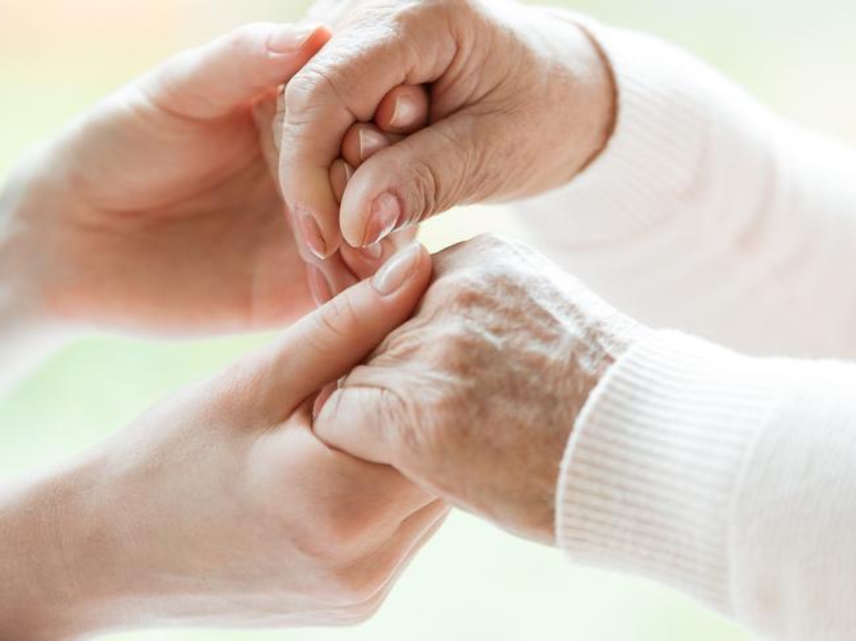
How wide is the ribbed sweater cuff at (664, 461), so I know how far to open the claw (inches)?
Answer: 3.0 in.
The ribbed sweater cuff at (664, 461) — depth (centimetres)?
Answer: 55.8 cm.
